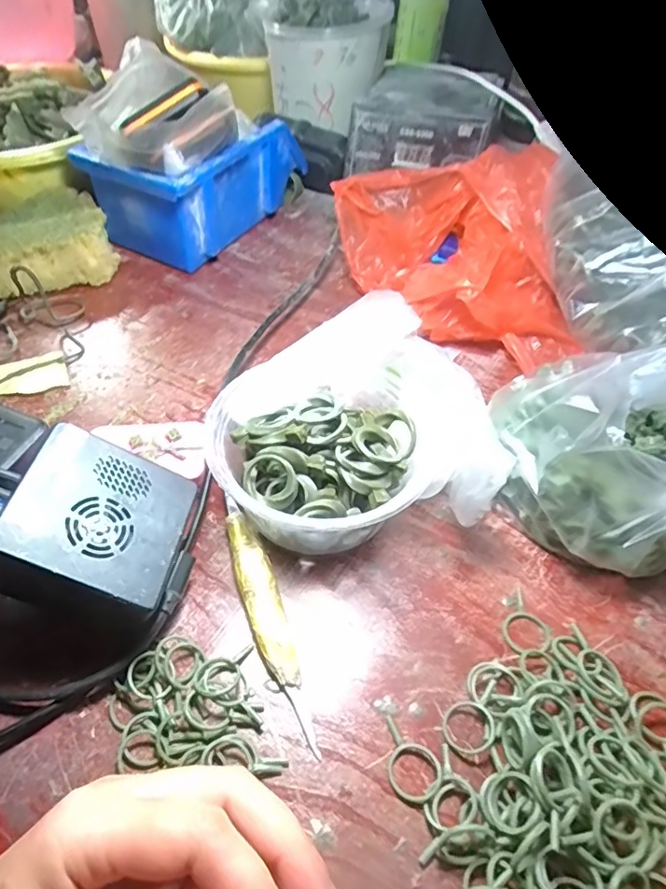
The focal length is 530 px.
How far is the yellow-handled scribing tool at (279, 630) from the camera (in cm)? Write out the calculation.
Edge pixels: (235, 505), (312, 754)
Actual size across the line of sight: about 13.3 cm
Size in the image = sqrt((312 - 235)^2 + (754 - 505)^2) = 261 px
Depth = focal length * actual size / size in the image = 530 * 13.3 / 261 = 27.0 cm
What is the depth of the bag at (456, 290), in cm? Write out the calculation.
Edge pixels: (333, 183), (577, 352)
Actual size across the line of sight: about 22.3 cm
Size in the image = sqrt((577 - 333)^2 + (352 - 183)^2) = 297 px
Depth = focal length * actual size / size in the image = 530 * 22.3 / 297 = 39.8 cm
